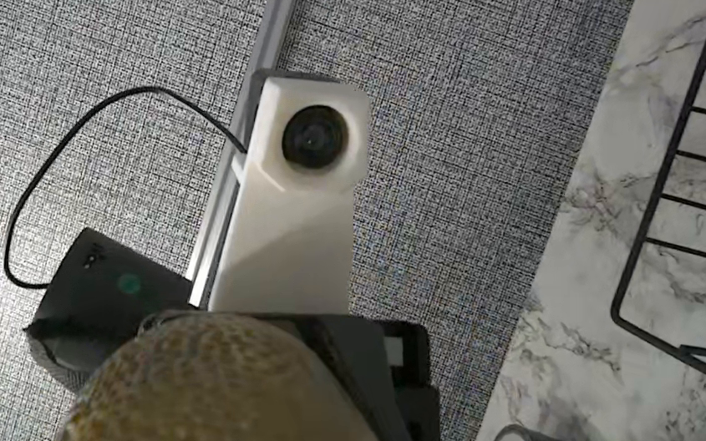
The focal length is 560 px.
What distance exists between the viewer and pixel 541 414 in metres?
0.64

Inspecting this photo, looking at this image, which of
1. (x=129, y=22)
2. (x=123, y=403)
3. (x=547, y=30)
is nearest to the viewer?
(x=123, y=403)

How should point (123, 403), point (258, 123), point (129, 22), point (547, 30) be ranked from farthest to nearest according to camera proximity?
point (547, 30)
point (129, 22)
point (258, 123)
point (123, 403)

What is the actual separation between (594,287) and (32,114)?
2.259ft

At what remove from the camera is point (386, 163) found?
758 millimetres

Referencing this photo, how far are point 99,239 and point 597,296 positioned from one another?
1.664ft

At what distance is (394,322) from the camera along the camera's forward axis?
0.21 m

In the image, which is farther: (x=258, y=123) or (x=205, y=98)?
(x=205, y=98)

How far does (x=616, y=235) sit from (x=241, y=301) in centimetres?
50.5

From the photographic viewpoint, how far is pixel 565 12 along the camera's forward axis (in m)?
0.76

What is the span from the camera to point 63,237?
2.336ft

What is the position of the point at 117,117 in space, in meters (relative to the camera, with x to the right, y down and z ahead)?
(-0.317, -0.130, 0.699)

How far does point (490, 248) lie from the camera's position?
2.600 feet

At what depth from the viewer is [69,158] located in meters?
0.70

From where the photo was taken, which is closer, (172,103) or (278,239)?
(278,239)

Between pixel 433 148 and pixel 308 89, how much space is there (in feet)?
1.99

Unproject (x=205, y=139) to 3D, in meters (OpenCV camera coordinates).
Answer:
(-0.200, -0.102, 0.721)

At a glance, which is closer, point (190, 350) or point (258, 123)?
point (190, 350)

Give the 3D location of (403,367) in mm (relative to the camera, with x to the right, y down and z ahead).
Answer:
(15, 47, 209)

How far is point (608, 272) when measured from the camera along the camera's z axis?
23.80 inches

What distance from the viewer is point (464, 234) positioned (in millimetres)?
786

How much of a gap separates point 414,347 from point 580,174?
54.4cm

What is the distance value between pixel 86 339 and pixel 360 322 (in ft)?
0.41
